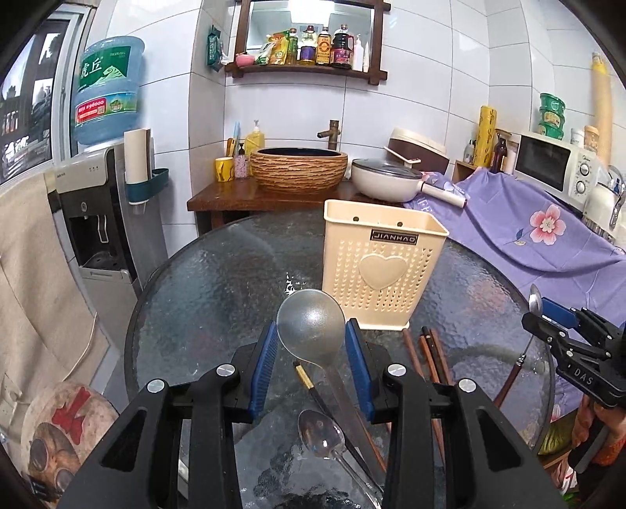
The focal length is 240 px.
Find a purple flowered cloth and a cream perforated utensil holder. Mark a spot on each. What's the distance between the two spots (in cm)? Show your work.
Purple flowered cloth: at (511, 223), depth ≈ 69.4 cm
Cream perforated utensil holder: at (381, 251), depth ≈ 25.4 cm
Gap in the image plane ≈ 72.3 cm
Depth gap = 69.4 − 25.4 = 44.0 cm
Distance = √(gap in the image plane² + depth gap²) = √(72.3² + 44.0²) = 84.6 cm
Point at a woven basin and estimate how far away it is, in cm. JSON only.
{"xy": [288, 170], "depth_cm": 75.8}
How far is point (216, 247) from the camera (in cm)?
49.1
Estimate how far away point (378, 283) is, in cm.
27.8
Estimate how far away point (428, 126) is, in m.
1.04
